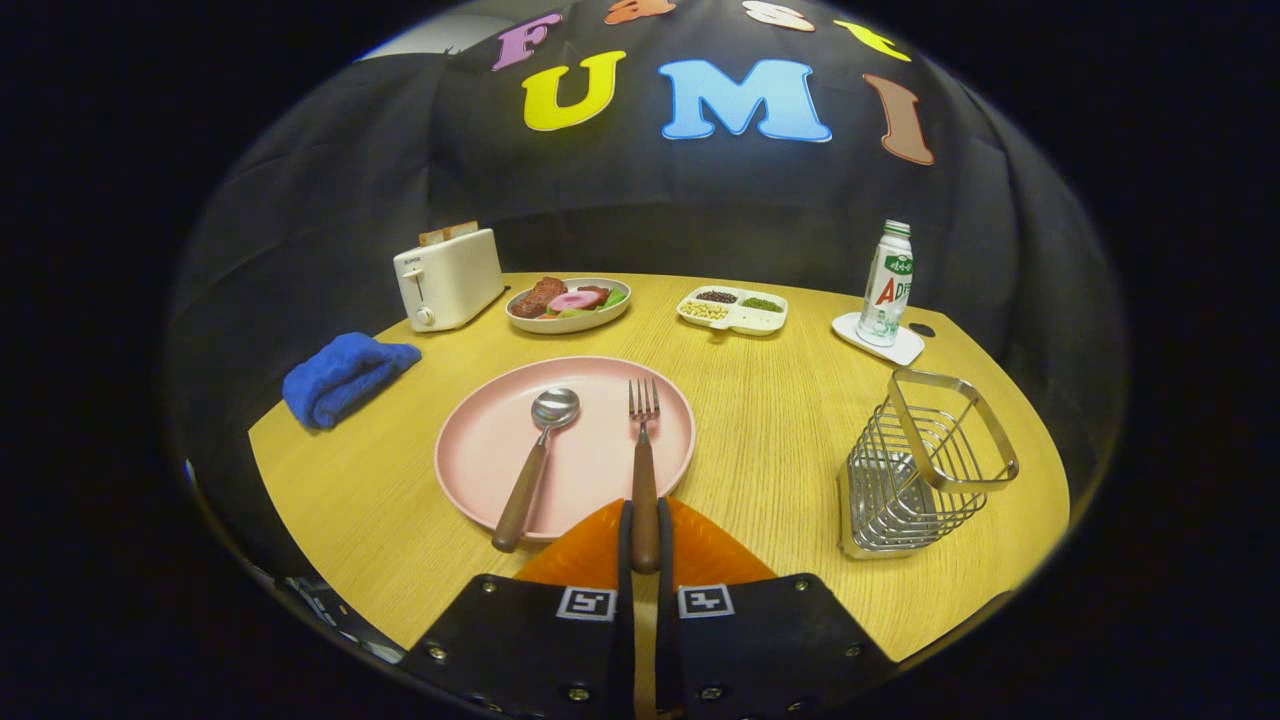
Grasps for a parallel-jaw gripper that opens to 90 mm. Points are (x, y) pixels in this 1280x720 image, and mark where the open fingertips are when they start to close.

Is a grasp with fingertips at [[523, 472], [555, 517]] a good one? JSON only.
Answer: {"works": false, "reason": "slips"}

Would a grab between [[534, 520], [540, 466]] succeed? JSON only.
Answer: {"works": false, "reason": "too_narrow"}

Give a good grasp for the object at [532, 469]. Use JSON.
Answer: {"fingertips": [[500, 491], [578, 495]]}

